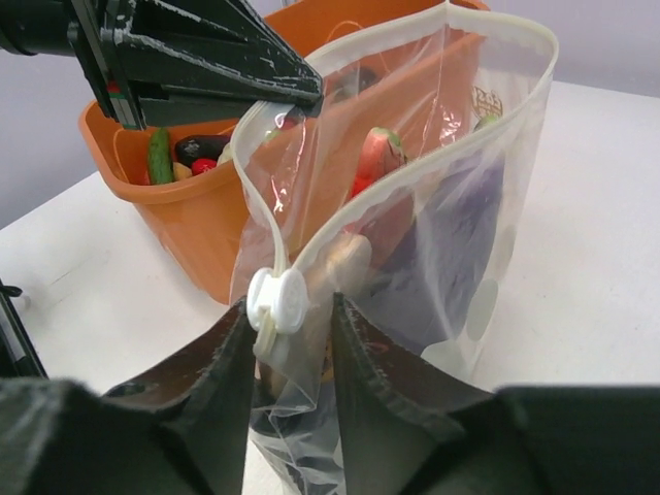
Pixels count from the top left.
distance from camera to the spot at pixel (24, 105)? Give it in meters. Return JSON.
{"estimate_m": 0.614}
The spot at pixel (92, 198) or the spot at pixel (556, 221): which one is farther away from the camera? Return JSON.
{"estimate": "spot at pixel (92, 198)"}
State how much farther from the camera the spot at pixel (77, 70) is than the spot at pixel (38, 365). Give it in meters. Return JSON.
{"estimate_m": 0.191}
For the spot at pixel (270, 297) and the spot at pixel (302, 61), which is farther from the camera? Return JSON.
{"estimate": "spot at pixel (302, 61)"}
